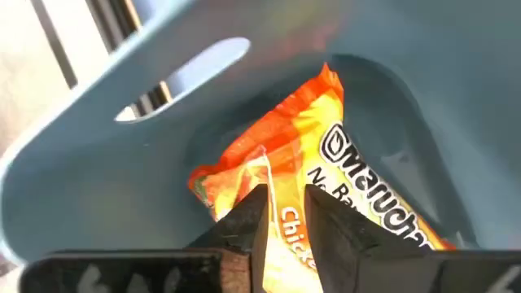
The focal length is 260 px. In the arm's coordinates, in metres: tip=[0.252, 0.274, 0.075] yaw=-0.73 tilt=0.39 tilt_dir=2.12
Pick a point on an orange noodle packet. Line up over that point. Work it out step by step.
Orange noodle packet: at (294, 151)
Going straight down, the gripper lands at: (303, 174)
Error right in the image: about -0.005 m
Error up in the image: about 0.012 m
Image right, in the arm's axes = (cos(yaw), sin(yaw)) = (cos(-0.73), sin(-0.73)) = (0.745, -0.667)
Image up, in the arm's axes = (-sin(yaw), cos(yaw)) = (0.667, 0.745)
Move = error right * image right + error up * image up = -0.005 * (0.745, -0.667) + 0.012 * (0.667, 0.745) = (0.004, 0.012) m
New position = tip + move = (0.252, 0.274) + (0.004, 0.012) = (0.256, 0.286) m
Distance to move = sqrt(0.004^2 + 0.012^2) = 0.013 m
Lined up before the move (within 0.02 m)? 0.013 < 0.02, so yes
